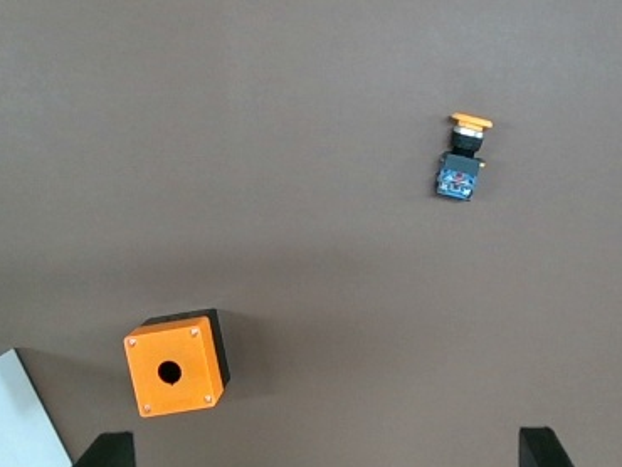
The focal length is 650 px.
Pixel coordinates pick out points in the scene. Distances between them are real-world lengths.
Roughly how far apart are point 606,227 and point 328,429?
34.0 cm

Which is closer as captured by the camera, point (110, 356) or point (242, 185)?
point (242, 185)

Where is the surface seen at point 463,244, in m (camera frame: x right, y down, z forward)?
(0.148, 0.011, 0.623)

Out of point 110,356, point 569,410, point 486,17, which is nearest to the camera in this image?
point 486,17

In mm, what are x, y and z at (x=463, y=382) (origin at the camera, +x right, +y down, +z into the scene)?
(152, 148, 644)

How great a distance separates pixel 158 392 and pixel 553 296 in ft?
1.259

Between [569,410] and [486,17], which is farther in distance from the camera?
[569,410]

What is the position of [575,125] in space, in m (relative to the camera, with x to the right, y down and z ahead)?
(0.251, -0.103, 0.593)

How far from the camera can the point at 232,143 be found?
633mm

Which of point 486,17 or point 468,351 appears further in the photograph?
point 468,351

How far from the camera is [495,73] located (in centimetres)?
59.4

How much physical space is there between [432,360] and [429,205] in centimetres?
15.5

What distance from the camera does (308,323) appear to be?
0.652m

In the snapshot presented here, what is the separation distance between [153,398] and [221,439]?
0.103 m

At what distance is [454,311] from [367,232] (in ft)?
0.381

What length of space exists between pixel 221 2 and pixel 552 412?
51.5 cm

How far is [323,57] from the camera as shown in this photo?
61.1 centimetres

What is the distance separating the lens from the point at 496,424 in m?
0.647

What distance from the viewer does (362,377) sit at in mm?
655

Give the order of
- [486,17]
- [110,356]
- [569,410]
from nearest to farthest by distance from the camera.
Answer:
[486,17] < [569,410] < [110,356]

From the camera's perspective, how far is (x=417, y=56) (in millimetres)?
600

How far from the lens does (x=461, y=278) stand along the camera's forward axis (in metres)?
0.628

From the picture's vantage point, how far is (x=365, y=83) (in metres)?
0.610
